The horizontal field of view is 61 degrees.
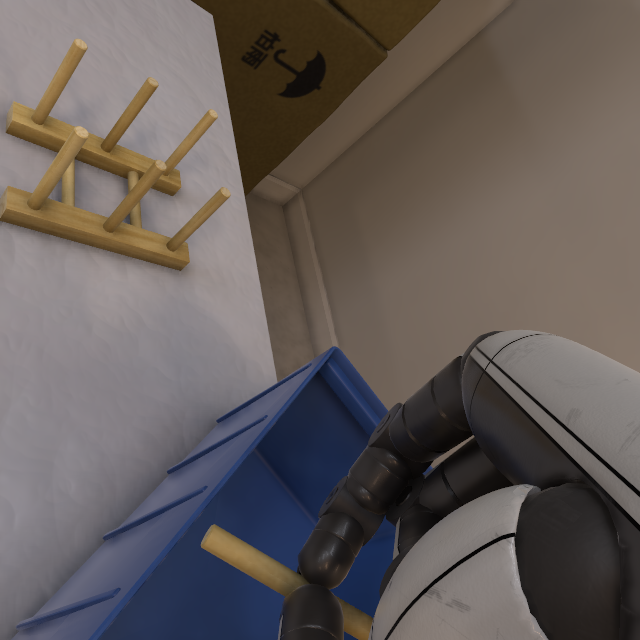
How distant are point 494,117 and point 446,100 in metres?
0.19

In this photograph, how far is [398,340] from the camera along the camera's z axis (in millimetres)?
1536

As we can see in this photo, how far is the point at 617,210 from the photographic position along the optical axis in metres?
1.18

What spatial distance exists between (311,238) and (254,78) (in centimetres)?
100.3

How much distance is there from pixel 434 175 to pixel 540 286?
476 millimetres

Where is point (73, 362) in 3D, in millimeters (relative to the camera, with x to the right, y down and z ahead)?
(-163, 28, 361)

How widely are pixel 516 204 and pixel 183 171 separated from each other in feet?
3.42

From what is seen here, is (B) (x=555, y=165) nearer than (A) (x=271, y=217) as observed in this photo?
Yes

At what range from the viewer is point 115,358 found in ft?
1.26

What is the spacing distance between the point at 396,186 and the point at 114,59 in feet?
3.96

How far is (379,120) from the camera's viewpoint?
175.4 centimetres

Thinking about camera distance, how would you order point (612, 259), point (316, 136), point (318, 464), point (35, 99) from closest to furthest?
point (318, 464)
point (35, 99)
point (612, 259)
point (316, 136)

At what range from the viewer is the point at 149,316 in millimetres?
421

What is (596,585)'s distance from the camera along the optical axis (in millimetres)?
84

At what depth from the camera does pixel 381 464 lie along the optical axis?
21.4cm

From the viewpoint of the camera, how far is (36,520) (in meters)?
0.30

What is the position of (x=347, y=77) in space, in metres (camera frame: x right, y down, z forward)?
(0.046, -0.405, 0.912)

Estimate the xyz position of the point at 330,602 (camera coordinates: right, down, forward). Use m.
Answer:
(0.004, 0.096, 0.186)

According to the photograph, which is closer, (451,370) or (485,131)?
(451,370)

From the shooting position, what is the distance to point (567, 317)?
1213mm

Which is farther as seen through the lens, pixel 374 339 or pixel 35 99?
pixel 374 339

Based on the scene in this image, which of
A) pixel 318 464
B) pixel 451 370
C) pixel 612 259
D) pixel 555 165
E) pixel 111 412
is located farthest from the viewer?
pixel 555 165

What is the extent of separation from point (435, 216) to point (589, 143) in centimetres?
41.8
